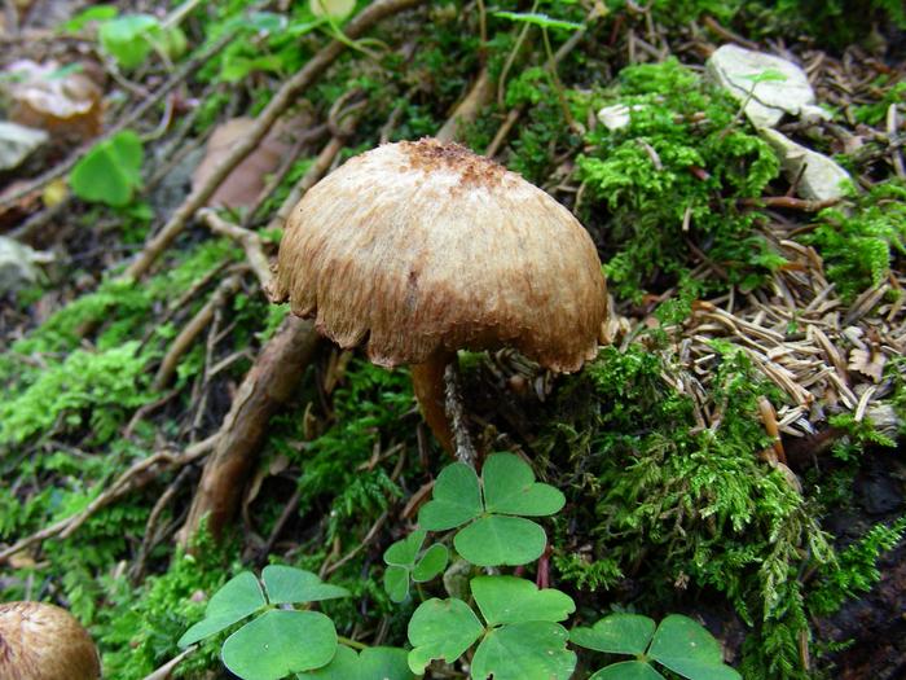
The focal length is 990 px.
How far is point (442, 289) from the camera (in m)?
0.191
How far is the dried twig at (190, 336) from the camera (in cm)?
31.8
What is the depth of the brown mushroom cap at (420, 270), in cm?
21.8
